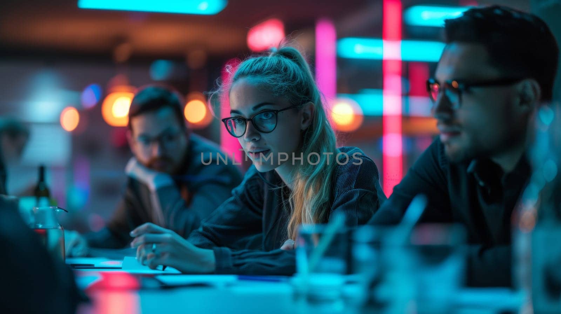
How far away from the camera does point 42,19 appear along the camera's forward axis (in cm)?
540

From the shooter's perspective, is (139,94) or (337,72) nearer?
(139,94)

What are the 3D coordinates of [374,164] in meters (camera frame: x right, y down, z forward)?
(0.30, 0.02, 1.60)

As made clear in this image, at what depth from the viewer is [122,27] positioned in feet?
18.7

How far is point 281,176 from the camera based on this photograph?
171 cm

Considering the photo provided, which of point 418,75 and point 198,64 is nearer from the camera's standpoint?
point 418,75

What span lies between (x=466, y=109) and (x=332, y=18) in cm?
359

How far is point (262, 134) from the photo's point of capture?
1.60 metres

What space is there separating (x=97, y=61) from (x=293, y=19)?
3.64 metres

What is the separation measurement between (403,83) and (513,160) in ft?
10.8

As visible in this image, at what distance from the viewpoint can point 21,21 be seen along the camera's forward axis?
5465 mm

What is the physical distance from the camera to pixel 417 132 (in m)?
4.86

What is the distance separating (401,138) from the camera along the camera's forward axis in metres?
3.55

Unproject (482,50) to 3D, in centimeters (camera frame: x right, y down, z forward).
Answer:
(56, -29, 137)

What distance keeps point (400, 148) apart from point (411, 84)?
1.11m

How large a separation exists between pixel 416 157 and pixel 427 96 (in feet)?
2.17

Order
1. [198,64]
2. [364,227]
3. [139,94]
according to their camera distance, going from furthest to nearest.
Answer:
[198,64] → [139,94] → [364,227]

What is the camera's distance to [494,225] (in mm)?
1360

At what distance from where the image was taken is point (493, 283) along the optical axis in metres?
0.97

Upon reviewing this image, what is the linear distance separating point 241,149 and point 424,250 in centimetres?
135

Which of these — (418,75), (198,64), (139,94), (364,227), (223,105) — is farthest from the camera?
(198,64)

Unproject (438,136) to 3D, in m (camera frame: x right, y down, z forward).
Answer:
(0.49, -0.06, 1.55)

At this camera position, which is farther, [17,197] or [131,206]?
[131,206]
